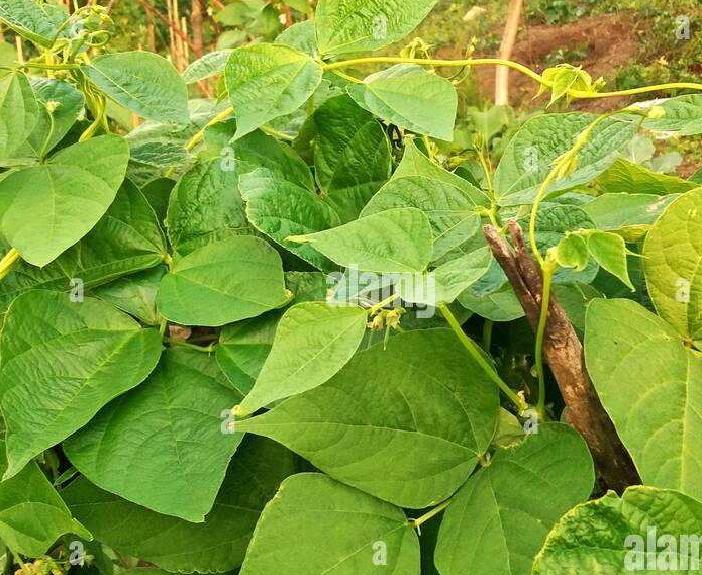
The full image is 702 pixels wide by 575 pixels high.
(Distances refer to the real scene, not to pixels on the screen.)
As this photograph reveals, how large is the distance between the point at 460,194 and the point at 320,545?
176 millimetres

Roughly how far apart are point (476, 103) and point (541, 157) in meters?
3.60

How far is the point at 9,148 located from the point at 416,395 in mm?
237

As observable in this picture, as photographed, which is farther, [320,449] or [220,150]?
[220,150]

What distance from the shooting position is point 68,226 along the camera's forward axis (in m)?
0.54

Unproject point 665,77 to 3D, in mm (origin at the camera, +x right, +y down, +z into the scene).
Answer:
(1548, -1033, 5370)

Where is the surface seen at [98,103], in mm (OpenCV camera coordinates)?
(-141, -102, 617)

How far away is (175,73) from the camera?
1.97 ft

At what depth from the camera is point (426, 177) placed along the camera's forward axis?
1.70 feet

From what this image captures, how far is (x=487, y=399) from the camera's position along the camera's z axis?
508 mm

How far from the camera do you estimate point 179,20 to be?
4718 mm

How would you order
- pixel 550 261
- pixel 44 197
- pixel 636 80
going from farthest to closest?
pixel 636 80, pixel 44 197, pixel 550 261

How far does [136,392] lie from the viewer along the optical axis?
0.54m

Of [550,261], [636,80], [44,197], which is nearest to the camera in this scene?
[550,261]

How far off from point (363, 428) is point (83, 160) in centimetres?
21

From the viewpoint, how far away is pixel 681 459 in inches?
17.3

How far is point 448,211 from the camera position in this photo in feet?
1.67

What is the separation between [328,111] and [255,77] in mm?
64

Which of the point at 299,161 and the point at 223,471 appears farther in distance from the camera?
the point at 299,161

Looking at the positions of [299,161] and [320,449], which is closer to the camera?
[320,449]

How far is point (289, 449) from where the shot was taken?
0.51 metres

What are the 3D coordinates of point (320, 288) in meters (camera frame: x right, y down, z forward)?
(-0.02, 0.00, 0.54)

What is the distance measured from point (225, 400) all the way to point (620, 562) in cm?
20
